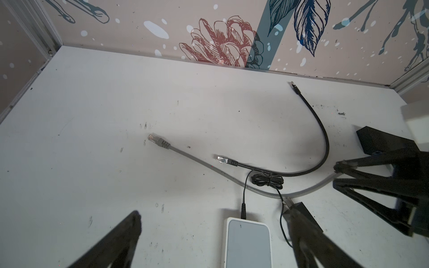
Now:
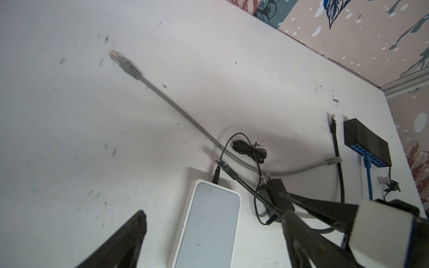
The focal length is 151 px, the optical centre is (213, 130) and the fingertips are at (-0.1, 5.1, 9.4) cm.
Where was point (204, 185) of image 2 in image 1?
[234, 221]
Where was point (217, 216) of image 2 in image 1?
[251, 248]
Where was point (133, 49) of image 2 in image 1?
[163, 127]
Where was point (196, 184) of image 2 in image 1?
[227, 222]
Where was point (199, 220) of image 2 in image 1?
[236, 254]
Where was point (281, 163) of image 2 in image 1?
[300, 186]
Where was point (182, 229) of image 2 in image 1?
[224, 264]
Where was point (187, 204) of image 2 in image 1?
[224, 241]
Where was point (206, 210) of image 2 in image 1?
[240, 244]
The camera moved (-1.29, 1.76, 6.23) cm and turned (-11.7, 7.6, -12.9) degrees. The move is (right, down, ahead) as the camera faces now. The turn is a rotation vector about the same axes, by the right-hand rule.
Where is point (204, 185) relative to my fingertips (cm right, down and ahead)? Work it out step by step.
Same point in image 1: (234, 221)
Lens distortion: small
Corrected for the turn = (234, 221) rotated by (11.7, -7.6, 12.9) degrees = (197, 183)
Parallax in x = 197 - 204 = -7 px, too small to triangulate
Depth: about 19.1 cm
Right of the camera: about -1.2 cm
Down from the camera: about 6.4 cm
Offset = (right, down, depth) - fingertips = (-1.2, 6.4, 19.1) - (-0.1, 5.1, 9.4) = (-1.1, 1.3, 9.7) cm
Would closing now pinch that exact spot? no
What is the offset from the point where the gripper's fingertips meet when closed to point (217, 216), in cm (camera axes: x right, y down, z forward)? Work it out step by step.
Same point in image 1: (251, 248)
Lens distortion: small, but non-square pixels can throw off triangulation
Depth: about 18.6 cm
Right of the camera: about 0.5 cm
Down from the camera: about 10.0 cm
Offset = (right, down, depth) - fingertips = (0.5, 10.0, 18.6) - (-0.1, 5.1, 9.4) = (0.6, 4.9, 9.2) cm
Would closing now pinch that exact spot? no
